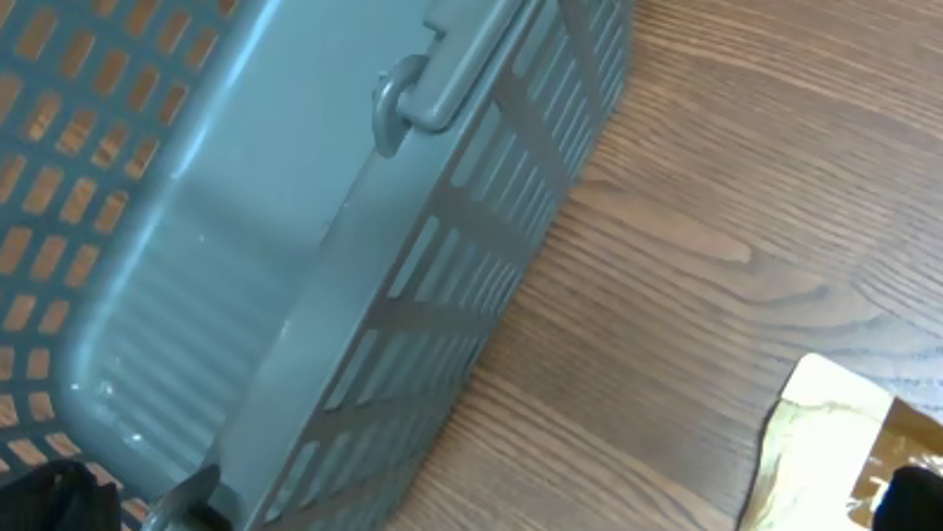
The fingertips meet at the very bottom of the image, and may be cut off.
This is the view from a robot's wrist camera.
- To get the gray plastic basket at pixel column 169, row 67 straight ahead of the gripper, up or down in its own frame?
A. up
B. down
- B. down
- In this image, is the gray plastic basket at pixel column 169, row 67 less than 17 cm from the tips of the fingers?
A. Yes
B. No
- B. No
